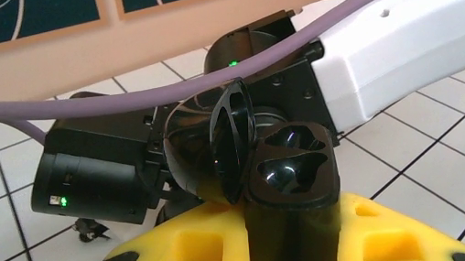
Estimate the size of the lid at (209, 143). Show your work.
Physical size ≈ 2.5 cm
Edges: (209, 90), (209, 200)
Apparent size = 200 - 90 = 110 px
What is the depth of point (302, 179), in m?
0.084
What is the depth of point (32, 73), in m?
0.594
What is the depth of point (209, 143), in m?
0.069
